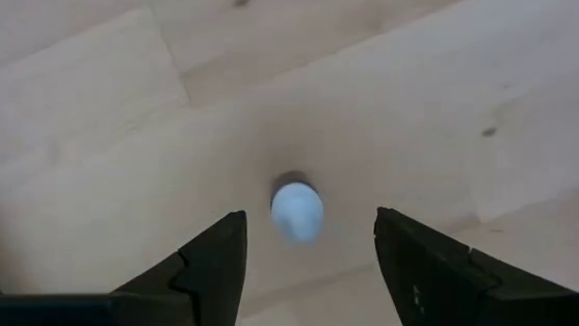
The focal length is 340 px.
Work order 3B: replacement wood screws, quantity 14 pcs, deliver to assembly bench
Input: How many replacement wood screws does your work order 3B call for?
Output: Work order 3B calls for 14 pcs of replacement wood screws.
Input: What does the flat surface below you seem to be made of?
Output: Pale wood.
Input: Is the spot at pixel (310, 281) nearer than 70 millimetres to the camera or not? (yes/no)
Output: No.
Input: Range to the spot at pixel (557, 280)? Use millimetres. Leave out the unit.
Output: 156
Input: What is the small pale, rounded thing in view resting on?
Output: It is resting on the light wooden surface.
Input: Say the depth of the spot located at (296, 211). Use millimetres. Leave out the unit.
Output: 123
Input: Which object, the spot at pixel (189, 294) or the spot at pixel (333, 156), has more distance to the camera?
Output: spot at pixel (333, 156)
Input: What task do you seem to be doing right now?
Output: I seem to be lining up my open gripper to pick up a small pale object.
